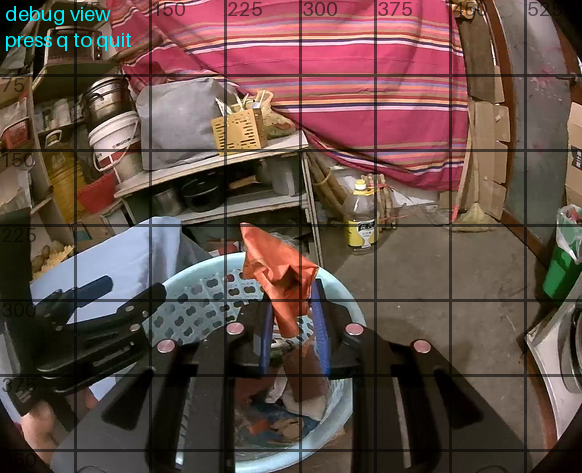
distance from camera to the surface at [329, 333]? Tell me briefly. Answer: Around 80 millimetres.
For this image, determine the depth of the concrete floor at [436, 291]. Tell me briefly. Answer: The concrete floor at [436, 291] sits about 741 millimetres away.
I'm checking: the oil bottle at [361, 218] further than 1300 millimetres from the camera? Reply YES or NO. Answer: NO.
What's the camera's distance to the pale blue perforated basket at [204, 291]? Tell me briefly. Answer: I'd estimate 281 millimetres.
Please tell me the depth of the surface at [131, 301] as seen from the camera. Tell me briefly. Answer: It's 128 millimetres away.
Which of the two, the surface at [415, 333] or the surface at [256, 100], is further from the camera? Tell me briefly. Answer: The surface at [256, 100] is the farther one.
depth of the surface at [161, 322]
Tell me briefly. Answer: 233 millimetres.
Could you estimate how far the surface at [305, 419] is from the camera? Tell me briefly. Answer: I'd estimate 245 millimetres.
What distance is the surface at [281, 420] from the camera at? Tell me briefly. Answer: Close to 240 millimetres.
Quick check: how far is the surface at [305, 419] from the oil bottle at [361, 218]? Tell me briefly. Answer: It comes to 817 millimetres.
